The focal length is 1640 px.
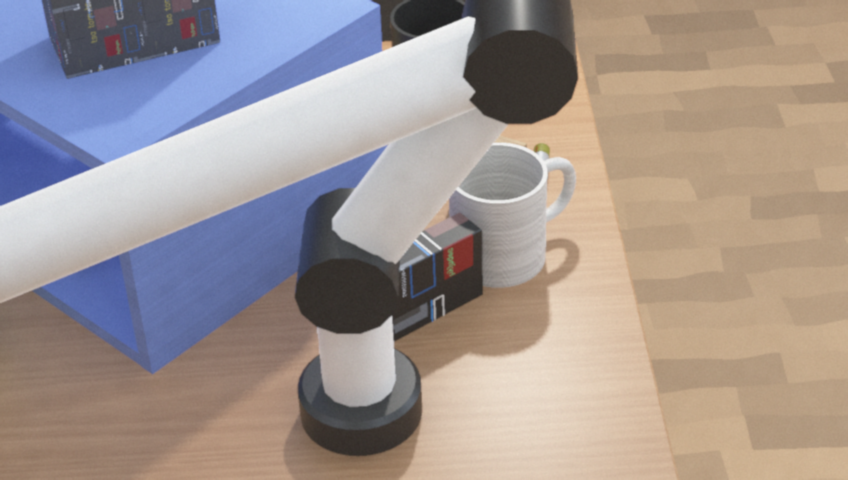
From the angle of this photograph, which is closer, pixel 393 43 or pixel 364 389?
pixel 364 389

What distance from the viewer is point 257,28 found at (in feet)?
4.06

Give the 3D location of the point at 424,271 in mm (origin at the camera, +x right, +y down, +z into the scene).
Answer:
(0, 24, 1232)

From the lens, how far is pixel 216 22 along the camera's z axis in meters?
1.21

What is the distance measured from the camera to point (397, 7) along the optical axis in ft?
4.71

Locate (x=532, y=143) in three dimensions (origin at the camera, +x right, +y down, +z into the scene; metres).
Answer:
(0.096, -0.085, 1.444)

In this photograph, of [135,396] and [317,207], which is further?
[135,396]

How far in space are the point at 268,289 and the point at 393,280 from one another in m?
0.26

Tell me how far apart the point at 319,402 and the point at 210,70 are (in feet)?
0.84

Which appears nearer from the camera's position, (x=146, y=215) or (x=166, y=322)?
(x=146, y=215)

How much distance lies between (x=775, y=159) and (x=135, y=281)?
153.3cm

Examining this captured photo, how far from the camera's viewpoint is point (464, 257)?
125.3 centimetres

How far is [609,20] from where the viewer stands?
282.3cm

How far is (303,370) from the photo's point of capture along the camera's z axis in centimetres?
118.7

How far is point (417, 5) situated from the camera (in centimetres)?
145.1

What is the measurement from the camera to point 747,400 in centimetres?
211.7

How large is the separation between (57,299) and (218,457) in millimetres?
214
